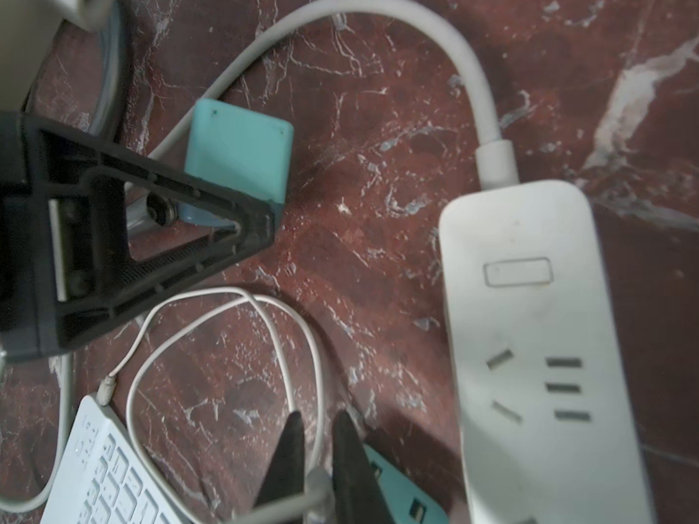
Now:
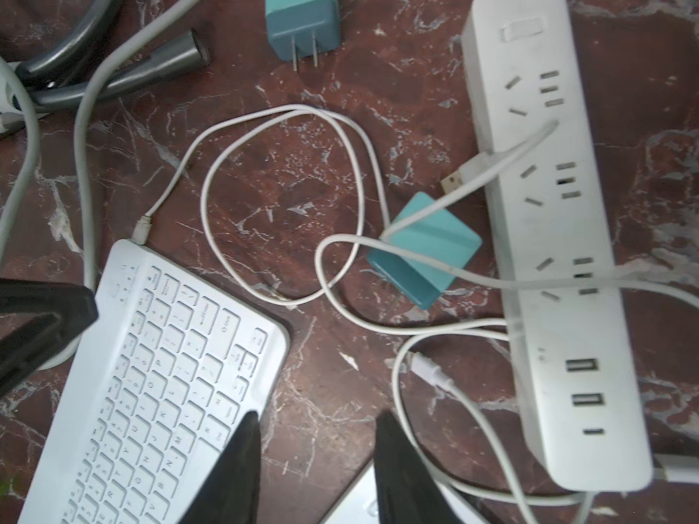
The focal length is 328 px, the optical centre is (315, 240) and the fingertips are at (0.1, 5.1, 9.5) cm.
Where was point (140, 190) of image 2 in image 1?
[112, 342]
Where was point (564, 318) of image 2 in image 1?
out of view
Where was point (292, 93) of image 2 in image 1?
[246, 268]
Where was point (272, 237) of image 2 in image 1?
[216, 440]
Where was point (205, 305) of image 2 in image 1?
[145, 502]
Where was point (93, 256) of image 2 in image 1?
[67, 403]
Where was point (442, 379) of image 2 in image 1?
out of view
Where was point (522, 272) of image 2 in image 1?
out of view
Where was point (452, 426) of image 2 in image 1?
out of view
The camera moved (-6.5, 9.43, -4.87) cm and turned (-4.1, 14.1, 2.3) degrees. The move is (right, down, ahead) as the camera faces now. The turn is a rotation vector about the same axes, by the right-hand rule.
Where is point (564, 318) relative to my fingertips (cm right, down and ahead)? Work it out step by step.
Match in image 1: out of view, so can't triangulate
Estimated depth ~ 14.8 cm
Right of the camera ~ 11.3 cm
Down from the camera ~ 3.3 cm
From the fingertips = (right, down, depth) - fingertips = (11.3, 3.3, 14.8) - (0.1, 5.1, 9.5) = (11.2, -1.8, 5.3) cm
Between the fingers? no
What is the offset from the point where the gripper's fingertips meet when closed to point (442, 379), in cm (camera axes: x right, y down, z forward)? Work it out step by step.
Match in image 1: out of view, so can't triangulate
Estimated depth ~ 16.7 cm
Right of the camera ~ 6.5 cm
Down from the camera ~ 6.6 cm
From the fingertips = (right, down, depth) - fingertips = (6.5, 6.6, 16.7) - (0.1, 5.1, 9.5) = (6.4, 1.5, 7.2) cm
Between the fingers? no
